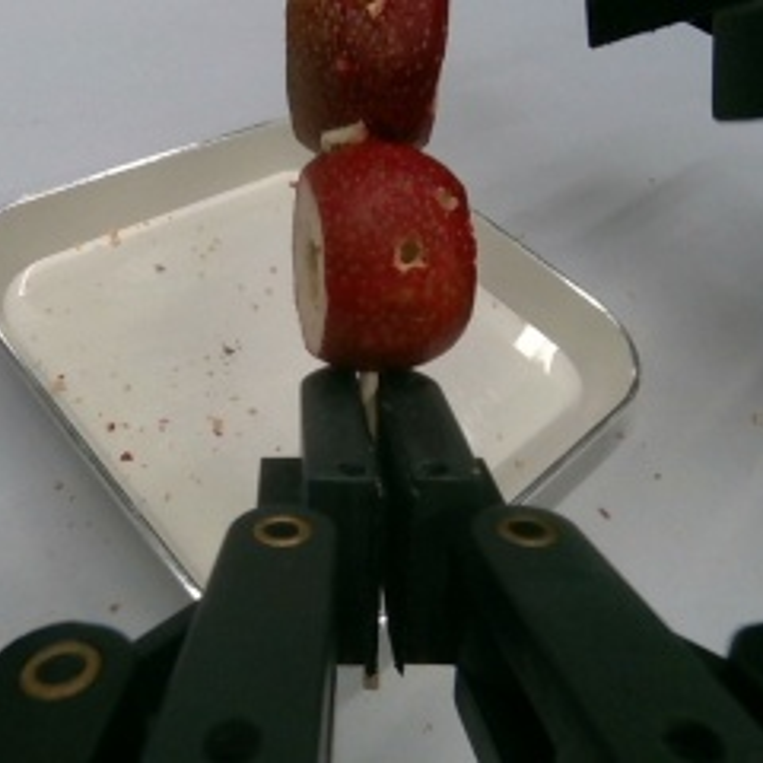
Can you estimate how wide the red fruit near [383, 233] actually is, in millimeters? about 25 mm
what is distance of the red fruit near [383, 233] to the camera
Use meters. about 0.086 m
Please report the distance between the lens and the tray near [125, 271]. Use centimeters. about 20.6 cm
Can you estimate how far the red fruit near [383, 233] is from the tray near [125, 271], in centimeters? about 13.6 cm
